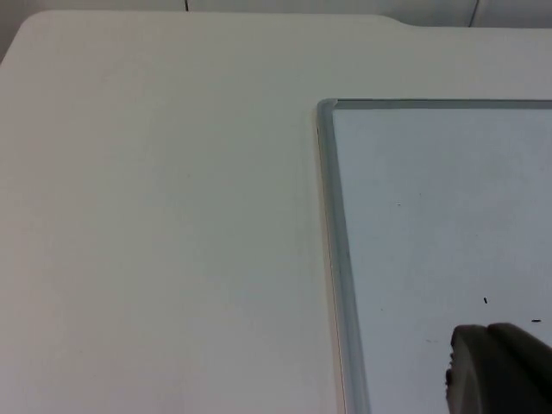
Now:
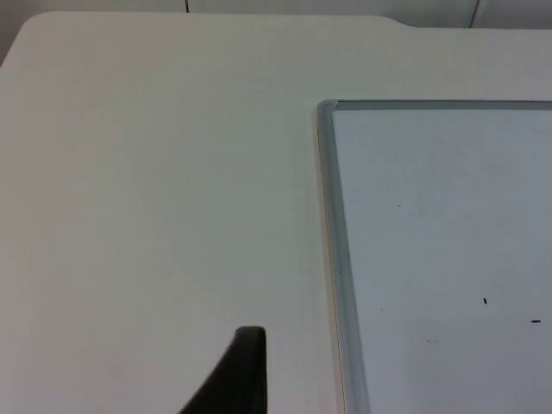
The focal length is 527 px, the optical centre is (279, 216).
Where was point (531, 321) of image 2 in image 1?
[532, 320]
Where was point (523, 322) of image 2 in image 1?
[524, 321]
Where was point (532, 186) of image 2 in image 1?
[532, 185]
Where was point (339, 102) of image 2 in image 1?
[338, 101]
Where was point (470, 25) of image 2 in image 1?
[470, 24]
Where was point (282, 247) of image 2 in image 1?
[282, 247]
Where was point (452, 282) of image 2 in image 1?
[452, 281]
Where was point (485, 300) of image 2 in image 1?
[485, 300]
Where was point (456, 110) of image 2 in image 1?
[456, 109]
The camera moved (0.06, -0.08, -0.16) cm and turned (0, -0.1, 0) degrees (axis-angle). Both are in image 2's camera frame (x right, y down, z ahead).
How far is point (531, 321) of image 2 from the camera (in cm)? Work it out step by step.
In image 1: (532, 320)
Lens distortion: small
Without the rotation = (532, 320) rotated by (0, 0.1, 0) degrees = (533, 320)
Disparity in x = 533 − 531 = 2 px, too small to triangulate
Depth by eye ≈ 42.7 cm
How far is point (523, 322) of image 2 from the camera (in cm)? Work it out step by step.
In image 1: (524, 321)
Lens distortion: small
Without the rotation = (524, 321) rotated by (0, 0.1, 0) degrees = (525, 321)
Disparity in x = 525 − 523 = 2 px, too small to triangulate
Depth by eye ≈ 42.6 cm
